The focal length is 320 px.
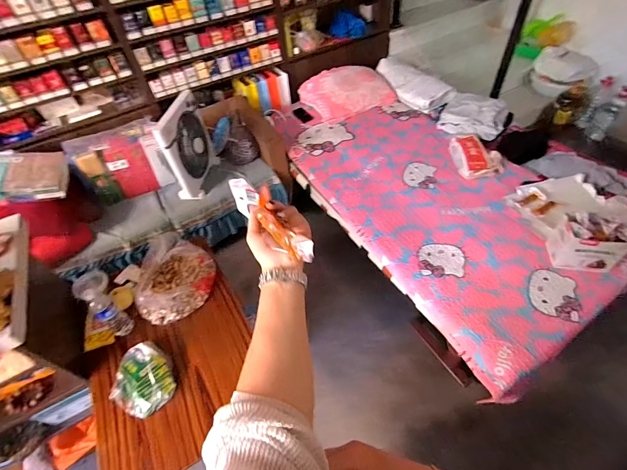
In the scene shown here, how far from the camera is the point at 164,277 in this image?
1147 mm

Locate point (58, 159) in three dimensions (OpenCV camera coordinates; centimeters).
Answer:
(-113.2, -33.6, 141.7)

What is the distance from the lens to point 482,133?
1473 mm

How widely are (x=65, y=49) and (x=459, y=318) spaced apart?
1872mm

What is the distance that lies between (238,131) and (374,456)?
5.463 ft

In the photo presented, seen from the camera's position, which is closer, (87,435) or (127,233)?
(87,435)

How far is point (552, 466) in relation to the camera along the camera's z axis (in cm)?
113.6

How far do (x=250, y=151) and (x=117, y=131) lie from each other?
2.054ft

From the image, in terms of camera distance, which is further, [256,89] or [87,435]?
[256,89]

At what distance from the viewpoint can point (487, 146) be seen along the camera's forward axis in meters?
1.49

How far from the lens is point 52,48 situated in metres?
1.31

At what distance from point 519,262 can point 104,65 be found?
191.5 cm

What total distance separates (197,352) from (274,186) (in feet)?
2.93

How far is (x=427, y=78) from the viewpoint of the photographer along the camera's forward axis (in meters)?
1.74

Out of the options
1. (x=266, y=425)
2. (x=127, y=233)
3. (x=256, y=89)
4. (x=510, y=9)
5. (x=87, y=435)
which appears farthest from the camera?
(x=510, y=9)

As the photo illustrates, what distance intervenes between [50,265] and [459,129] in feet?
6.21

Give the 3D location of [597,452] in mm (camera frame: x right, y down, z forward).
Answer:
(945, 725, 1062)

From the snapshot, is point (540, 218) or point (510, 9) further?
point (510, 9)

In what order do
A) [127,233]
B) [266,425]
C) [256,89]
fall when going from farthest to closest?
[256,89], [127,233], [266,425]

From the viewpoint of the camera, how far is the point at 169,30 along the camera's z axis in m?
1.47

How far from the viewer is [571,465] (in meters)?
1.10

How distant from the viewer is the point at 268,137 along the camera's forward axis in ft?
5.14

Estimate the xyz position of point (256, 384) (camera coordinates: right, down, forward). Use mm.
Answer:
(-57, 149, 318)
